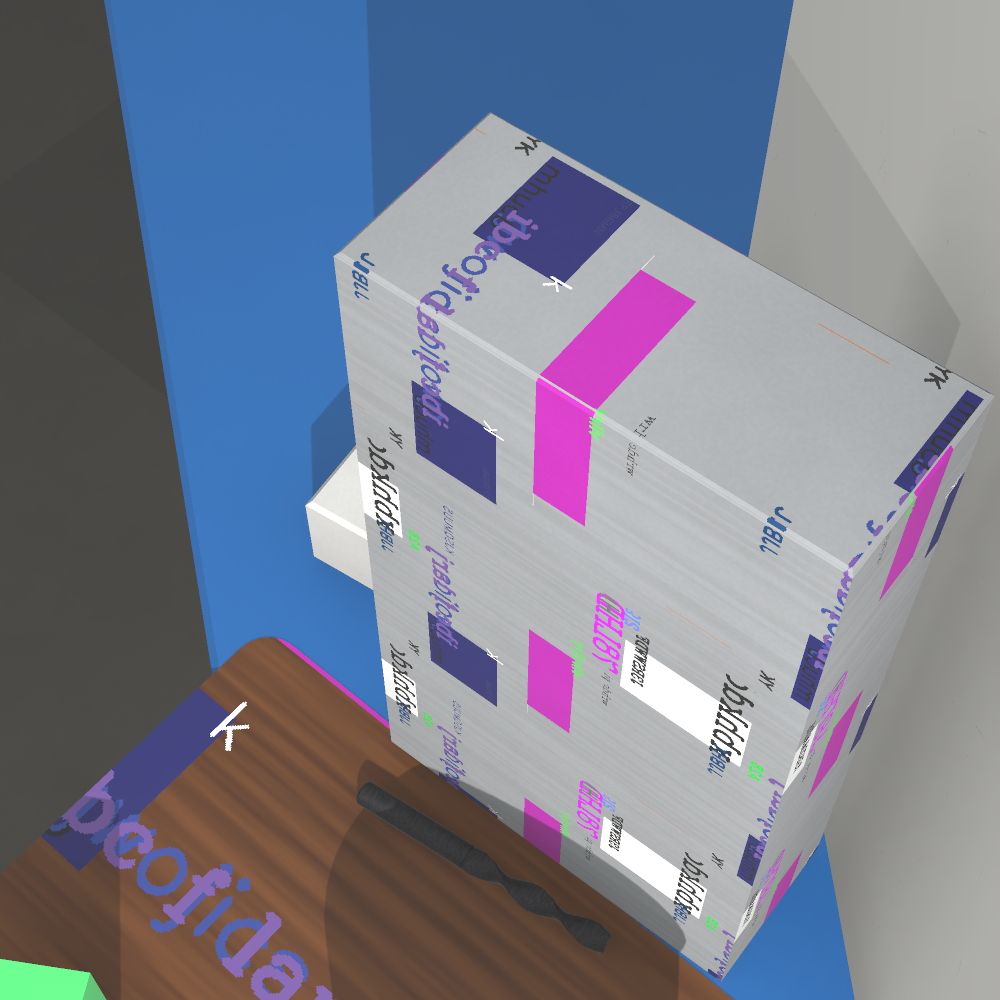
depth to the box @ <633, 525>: 27.3cm
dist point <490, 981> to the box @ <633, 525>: 15.7cm
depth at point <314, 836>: 40.9cm
